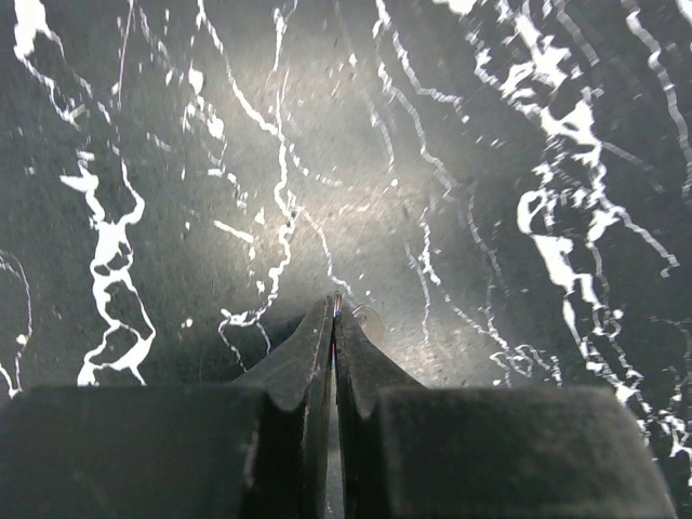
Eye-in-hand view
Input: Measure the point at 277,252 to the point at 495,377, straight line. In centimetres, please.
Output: 11.3 cm
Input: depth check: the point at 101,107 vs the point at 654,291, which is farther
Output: the point at 654,291
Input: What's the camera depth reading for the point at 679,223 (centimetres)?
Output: 21.4 cm
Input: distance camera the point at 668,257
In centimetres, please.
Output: 21.2 cm
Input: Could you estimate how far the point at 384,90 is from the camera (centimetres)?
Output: 19.2 cm
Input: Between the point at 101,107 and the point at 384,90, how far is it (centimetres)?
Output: 12.0 cm
